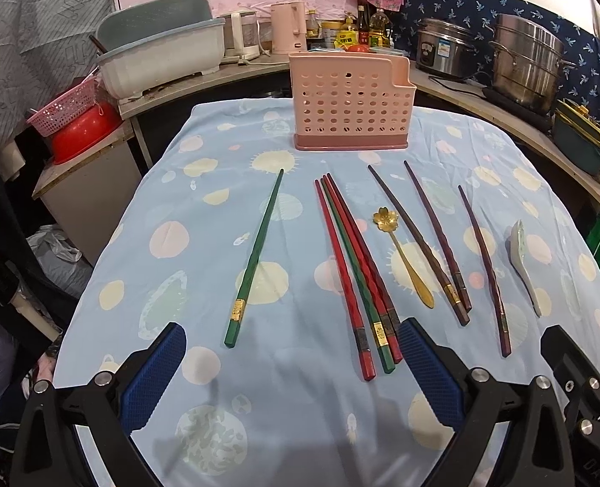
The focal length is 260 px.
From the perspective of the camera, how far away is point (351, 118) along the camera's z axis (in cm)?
34.0

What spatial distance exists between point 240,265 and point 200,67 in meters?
0.73

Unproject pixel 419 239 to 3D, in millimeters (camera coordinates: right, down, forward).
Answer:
(121, -5, 245)

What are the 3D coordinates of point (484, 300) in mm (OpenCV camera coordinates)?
(173, 53, 196)

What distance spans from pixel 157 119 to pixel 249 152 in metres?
0.43

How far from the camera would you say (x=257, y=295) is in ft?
0.69

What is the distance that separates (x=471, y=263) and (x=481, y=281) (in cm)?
2.3

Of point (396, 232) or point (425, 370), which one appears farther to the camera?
point (396, 232)

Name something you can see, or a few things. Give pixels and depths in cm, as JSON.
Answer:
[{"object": "pink holder", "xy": [349, 101], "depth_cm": 32.4}, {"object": "single green chopstick", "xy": [253, 258], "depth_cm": 23.5}]

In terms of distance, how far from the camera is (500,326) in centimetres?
17.3

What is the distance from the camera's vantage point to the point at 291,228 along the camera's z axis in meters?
0.26

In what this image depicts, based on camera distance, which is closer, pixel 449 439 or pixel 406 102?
pixel 449 439

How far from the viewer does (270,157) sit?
361 mm

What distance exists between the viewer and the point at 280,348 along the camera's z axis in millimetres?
178

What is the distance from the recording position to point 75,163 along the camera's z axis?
0.50 m

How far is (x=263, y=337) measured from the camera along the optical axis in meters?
0.18

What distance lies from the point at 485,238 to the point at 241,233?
10.73 inches
